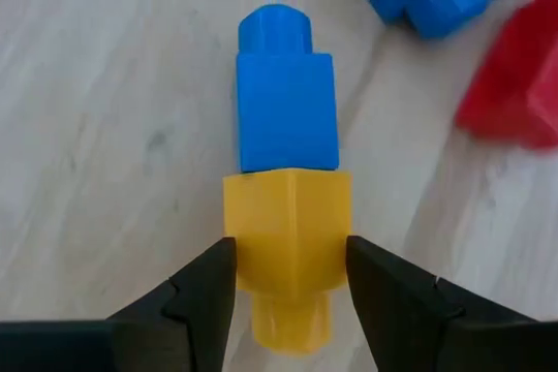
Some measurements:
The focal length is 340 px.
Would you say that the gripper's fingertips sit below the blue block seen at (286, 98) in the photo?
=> Yes.
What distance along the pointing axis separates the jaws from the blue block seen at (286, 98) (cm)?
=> The gripper's remaining advance to be level with the blue block seen at (286, 98) is 1.1 cm.
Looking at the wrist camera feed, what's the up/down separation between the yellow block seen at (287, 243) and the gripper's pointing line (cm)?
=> In the tool frame, the up-or-down offset from the tool line to the yellow block seen at (287, 243) is 0.7 cm up.
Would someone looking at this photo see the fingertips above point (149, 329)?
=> Yes.
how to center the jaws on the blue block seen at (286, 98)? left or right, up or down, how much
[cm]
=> Aiming the tool tip at the blue block seen at (286, 98) without moving forward requires 0.1 cm left and 4.6 cm up.
